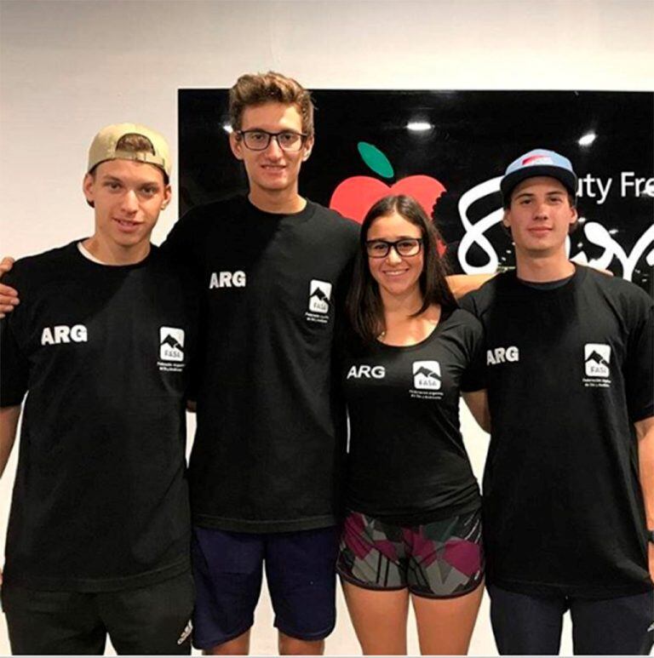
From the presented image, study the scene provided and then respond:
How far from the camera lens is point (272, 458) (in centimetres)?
170

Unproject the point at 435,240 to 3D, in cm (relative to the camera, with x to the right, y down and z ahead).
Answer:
(29, -24, 184)

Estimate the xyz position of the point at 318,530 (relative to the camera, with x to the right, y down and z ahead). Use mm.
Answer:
(-21, 519, 1765)

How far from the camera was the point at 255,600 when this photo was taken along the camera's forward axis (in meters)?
1.82

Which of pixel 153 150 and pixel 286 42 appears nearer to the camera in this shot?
pixel 153 150

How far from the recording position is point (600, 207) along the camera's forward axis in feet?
8.78

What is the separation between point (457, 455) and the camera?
173cm

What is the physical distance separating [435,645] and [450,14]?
2.23m

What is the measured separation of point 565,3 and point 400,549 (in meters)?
2.17

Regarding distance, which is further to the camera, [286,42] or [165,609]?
[286,42]

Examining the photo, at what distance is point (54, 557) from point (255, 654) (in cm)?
138

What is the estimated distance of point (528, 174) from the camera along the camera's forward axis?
174 centimetres

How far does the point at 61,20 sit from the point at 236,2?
68 cm

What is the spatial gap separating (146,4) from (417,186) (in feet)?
4.12

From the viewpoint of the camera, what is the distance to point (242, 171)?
8.67 ft

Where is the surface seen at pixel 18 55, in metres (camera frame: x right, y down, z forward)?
(-1.20, -1.06, 2.66)

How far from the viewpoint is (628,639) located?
166cm

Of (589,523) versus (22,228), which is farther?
(22,228)

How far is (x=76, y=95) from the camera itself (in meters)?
2.66

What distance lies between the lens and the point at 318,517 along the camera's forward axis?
1733 mm

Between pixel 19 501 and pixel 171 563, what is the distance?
39 cm
